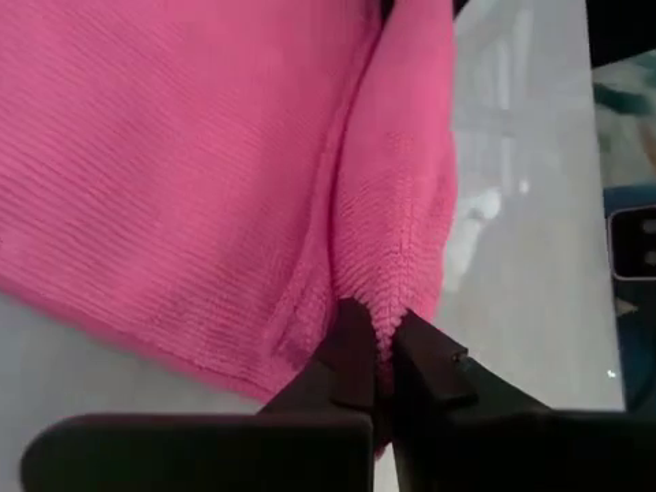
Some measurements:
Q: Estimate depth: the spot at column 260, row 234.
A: Somewhere near 13.1 centimetres.
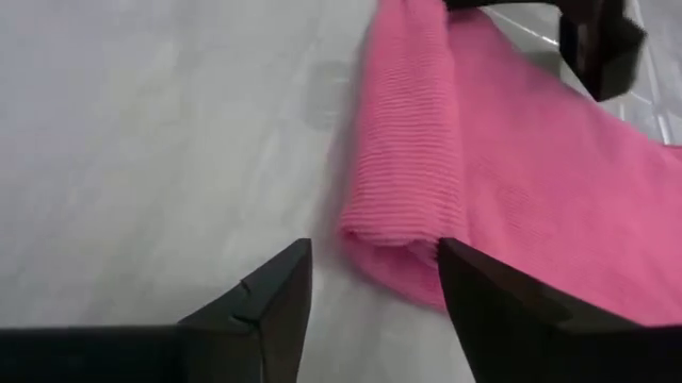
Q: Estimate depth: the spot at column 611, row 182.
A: Somewhere near 18.4 centimetres.
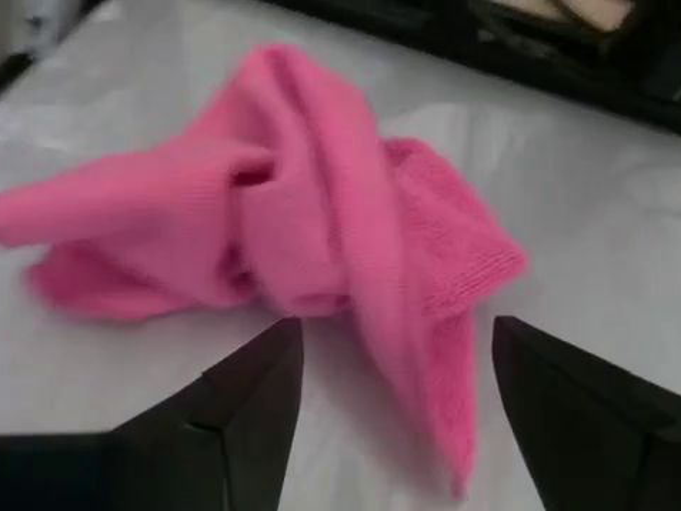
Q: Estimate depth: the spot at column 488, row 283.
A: Somewhere near 17.0 centimetres.
